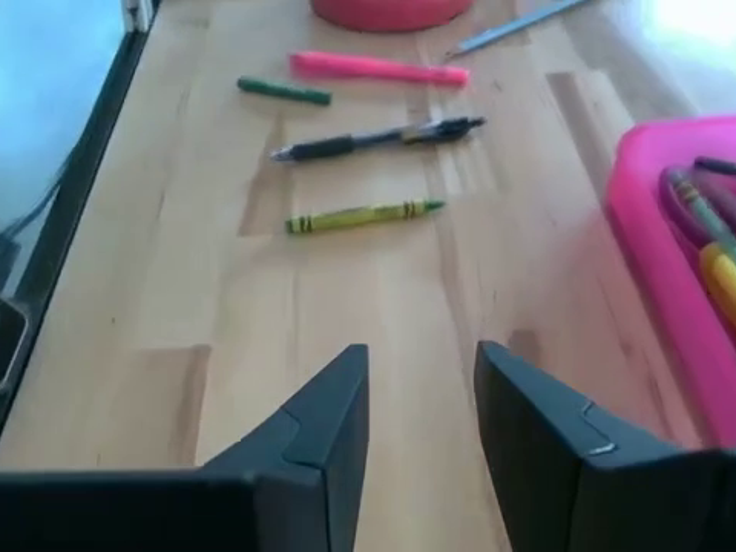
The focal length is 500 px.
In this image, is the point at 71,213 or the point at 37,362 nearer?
the point at 37,362

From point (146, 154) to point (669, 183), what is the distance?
1.065 feet

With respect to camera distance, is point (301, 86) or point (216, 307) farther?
point (301, 86)

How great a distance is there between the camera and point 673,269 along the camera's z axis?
0.224 m

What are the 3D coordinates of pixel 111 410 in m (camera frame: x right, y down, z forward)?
(-0.121, 0.063, 0.233)

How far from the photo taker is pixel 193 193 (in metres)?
0.311

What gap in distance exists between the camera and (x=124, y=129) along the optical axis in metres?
0.352

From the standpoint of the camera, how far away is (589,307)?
0.249 meters

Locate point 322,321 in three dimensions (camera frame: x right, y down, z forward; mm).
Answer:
(-23, 23, 254)

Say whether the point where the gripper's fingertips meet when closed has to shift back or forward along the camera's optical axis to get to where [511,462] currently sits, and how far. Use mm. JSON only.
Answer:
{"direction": "back", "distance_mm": 29}

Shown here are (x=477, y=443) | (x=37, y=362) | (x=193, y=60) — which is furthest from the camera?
(x=193, y=60)

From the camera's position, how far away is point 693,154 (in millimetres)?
282

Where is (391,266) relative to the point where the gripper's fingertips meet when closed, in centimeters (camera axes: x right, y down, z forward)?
(0.2, -2.5, 16.2)

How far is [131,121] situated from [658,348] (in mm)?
362

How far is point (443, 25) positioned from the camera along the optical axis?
0.405 meters

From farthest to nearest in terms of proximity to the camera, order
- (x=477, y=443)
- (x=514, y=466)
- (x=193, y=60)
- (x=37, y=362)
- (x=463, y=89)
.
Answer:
(x=193, y=60)
(x=463, y=89)
(x=37, y=362)
(x=477, y=443)
(x=514, y=466)

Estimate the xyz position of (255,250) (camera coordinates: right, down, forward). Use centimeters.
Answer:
(-6.4, -1.4, 28.2)

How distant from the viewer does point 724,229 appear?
24.6cm

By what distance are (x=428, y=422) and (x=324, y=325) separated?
0.232 feet

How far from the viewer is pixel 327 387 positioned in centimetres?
8.1

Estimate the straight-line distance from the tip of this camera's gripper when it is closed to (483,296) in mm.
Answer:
155

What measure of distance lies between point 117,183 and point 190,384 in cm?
15.9

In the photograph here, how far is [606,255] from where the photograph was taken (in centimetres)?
26.6

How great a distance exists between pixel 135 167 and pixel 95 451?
0.612 feet

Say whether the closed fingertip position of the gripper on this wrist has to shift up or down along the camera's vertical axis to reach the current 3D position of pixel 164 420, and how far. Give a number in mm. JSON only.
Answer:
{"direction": "down", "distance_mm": 47}

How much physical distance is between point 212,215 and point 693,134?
280 millimetres
